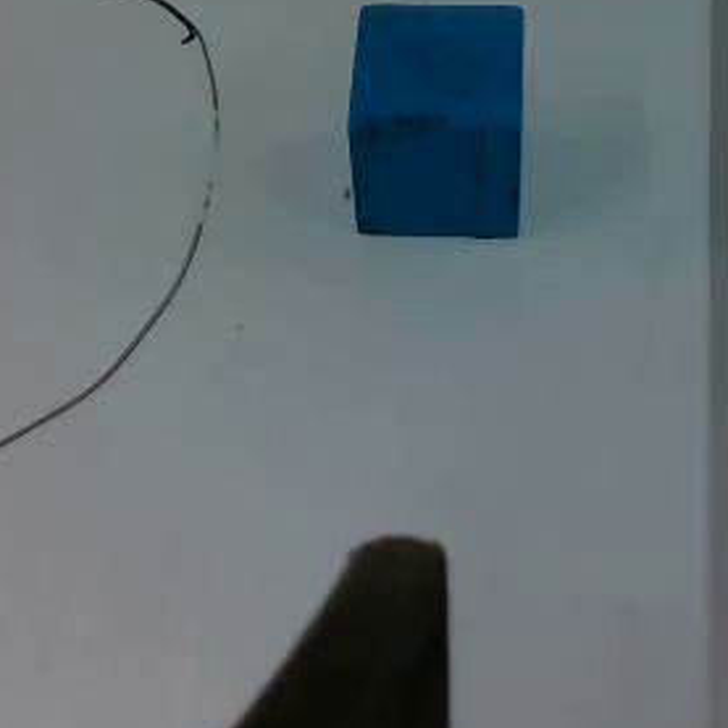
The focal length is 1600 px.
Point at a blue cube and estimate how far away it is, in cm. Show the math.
Position in the image: (440, 122)
Opposite edges: (433, 234), (438, 5)
Apparent span = sqrt((438 - 433)^2 + (234 - 5)^2) = 229 px
Actual span ≈ 6.7 cm
Distance = focal length * actual span / apparent span = 1600 * 6.7 / 229 = 46.8 cm
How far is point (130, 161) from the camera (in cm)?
49.8
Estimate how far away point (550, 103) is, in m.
0.513
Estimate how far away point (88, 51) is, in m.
0.531
